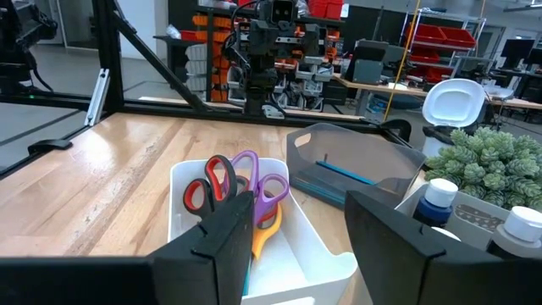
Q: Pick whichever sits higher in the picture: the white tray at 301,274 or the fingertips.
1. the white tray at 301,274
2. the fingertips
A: 2. the fingertips
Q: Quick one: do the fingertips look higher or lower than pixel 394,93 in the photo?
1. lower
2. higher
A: 1. lower
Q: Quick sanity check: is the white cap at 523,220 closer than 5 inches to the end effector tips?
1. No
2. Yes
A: 1. No
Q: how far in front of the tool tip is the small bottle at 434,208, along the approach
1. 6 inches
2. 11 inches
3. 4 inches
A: 1. 6 inches
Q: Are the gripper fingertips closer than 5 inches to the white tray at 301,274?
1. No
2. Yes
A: 1. No
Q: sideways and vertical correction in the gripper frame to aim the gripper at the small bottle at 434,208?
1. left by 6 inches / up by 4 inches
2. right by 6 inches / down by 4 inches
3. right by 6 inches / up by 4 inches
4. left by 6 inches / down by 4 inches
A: 2. right by 6 inches / down by 4 inches
